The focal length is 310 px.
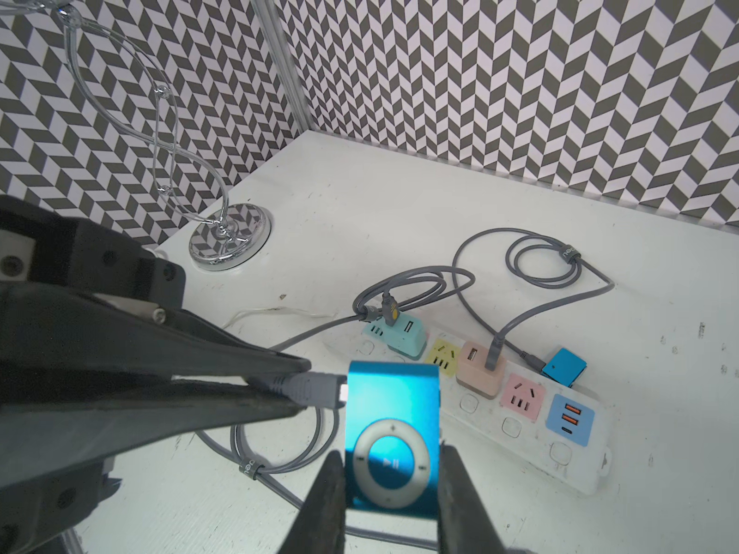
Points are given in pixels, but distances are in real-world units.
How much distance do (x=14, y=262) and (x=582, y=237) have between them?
0.547m

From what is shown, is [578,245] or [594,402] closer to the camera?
[594,402]

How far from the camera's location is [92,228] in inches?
4.79

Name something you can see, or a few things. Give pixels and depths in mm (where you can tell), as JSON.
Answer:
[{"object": "grey cable plug", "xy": [314, 385]}, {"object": "power strip", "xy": [481, 417], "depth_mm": 296}]

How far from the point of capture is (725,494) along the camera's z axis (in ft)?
0.834

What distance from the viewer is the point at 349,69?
622 mm

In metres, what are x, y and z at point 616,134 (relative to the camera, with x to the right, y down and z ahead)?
(0.325, -0.176, 0.414)

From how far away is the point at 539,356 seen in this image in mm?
352

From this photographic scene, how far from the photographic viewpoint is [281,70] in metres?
0.728

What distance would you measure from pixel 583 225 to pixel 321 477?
51.6cm

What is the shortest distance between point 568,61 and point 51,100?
0.729 meters

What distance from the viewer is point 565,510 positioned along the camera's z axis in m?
0.264

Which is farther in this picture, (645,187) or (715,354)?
(645,187)

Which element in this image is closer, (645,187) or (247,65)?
(645,187)

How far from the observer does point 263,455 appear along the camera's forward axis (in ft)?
1.079

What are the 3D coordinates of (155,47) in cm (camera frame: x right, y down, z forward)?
(-36.3, -36.2, 53.9)

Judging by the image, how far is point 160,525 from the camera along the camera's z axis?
0.305m

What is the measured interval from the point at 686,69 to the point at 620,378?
318 mm
